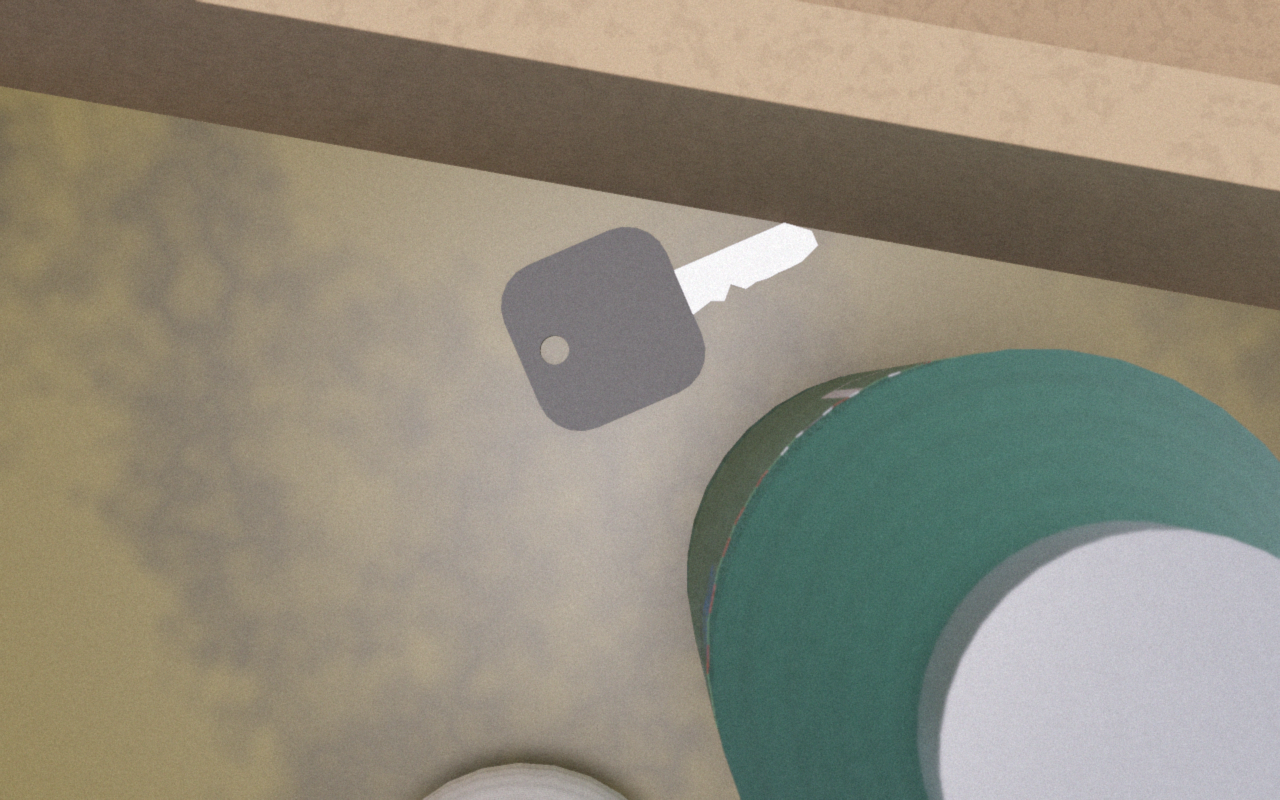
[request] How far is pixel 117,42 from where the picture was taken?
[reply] 0.254 meters.
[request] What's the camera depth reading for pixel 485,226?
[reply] 0.331 meters.
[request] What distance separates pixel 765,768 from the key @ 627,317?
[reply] 0.132 meters.
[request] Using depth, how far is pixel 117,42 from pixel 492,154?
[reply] 0.063 meters.
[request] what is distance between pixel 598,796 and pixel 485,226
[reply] 0.081 meters.
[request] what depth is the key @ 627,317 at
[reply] 0.328 meters.
